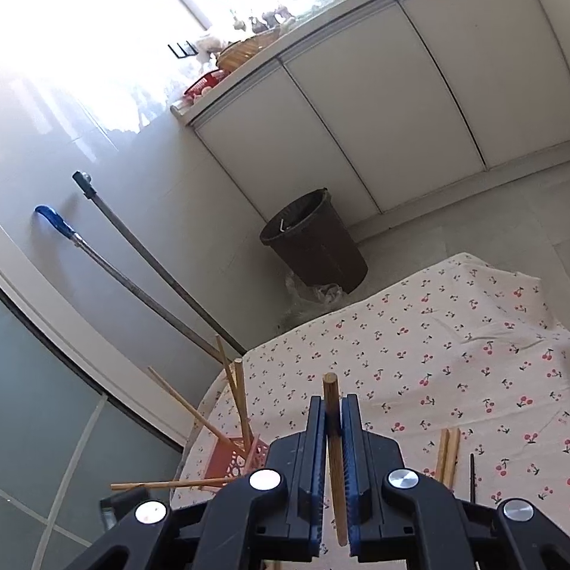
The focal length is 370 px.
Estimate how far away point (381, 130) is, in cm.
105.0
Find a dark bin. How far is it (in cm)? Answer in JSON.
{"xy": [309, 235], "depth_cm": 104.9}
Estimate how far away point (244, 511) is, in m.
0.069
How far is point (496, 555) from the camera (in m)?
0.062
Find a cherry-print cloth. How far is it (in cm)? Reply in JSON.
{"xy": [464, 345], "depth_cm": 44.0}
